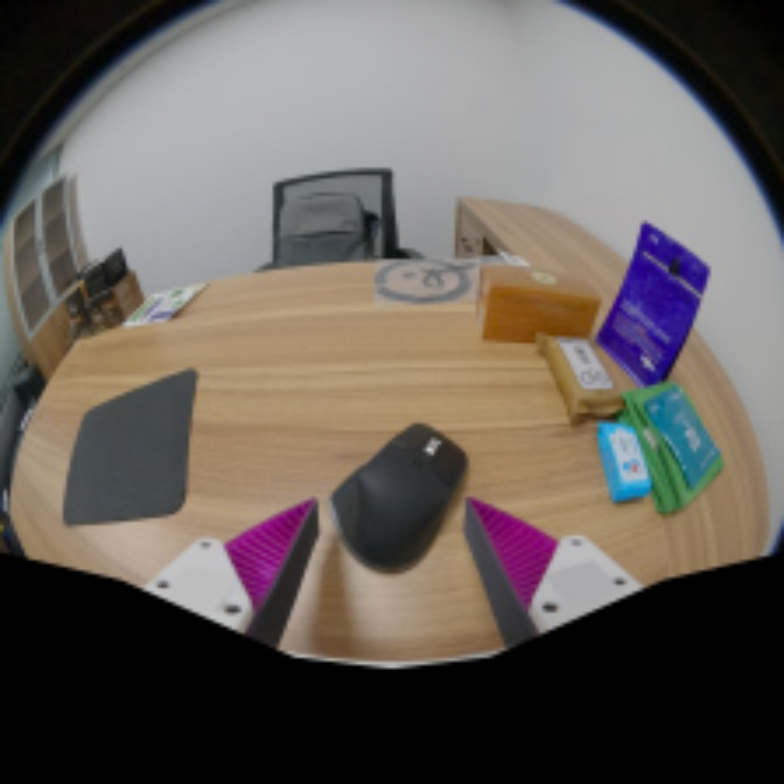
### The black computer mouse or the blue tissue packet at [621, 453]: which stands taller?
The black computer mouse

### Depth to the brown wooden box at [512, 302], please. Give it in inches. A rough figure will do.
13 inches

